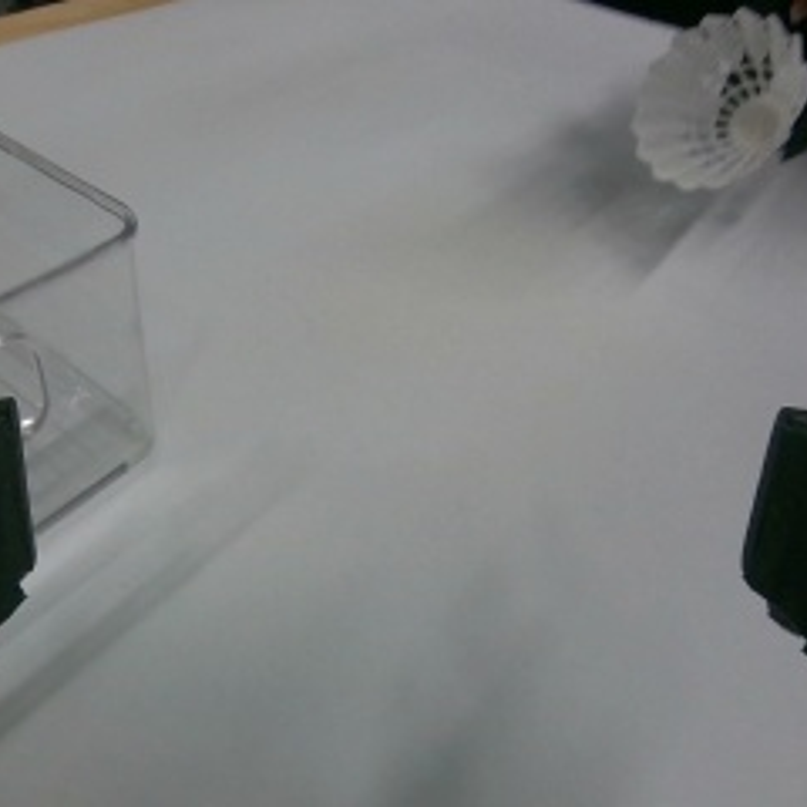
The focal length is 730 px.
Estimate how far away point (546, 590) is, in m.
0.199
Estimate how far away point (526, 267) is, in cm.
30.6
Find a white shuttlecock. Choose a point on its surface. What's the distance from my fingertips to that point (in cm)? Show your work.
Where the fingertips would meet: at (381, 452), depth: about 11.4 cm
White shuttlecock: at (727, 85), depth: about 29.1 cm
Forward = object depth - fingertip depth = 29.1 - 11.4 = 17.7 cm
Right of the fingertips: about 15.5 cm
Down from the fingertips: about -13.6 cm
Total distance = sqrt(forward^2 + right^2 + down^2) = sqrt(17.7^2 + 15.5^2 + (-13.6)^2) = 27.2 cm
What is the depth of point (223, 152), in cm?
35.7
